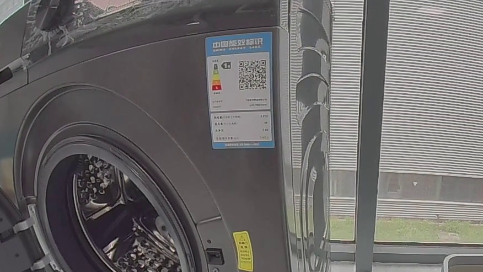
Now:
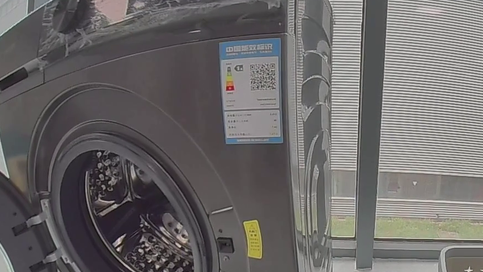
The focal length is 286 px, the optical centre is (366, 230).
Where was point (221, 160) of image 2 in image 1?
[208, 167]
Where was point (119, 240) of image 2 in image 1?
[111, 245]
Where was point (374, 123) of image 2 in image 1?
[375, 123]
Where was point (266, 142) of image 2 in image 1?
[255, 146]
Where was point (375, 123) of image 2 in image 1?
[376, 123]
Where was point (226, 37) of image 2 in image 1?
[213, 31]
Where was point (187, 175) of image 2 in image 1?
[174, 181]
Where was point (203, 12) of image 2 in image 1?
[188, 5]
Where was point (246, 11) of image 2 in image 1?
[238, 4]
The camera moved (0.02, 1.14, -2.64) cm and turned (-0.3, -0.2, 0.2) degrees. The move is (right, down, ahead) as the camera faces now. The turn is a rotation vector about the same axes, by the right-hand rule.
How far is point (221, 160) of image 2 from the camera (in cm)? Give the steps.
Same point in image 1: (208, 167)
Lens distortion: too large to triangulate
Estimated depth ≈ 31.1 cm
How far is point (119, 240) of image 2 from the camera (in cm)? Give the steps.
Same point in image 1: (111, 245)
Lens distortion: too large to triangulate
Estimated depth ≈ 50.1 cm
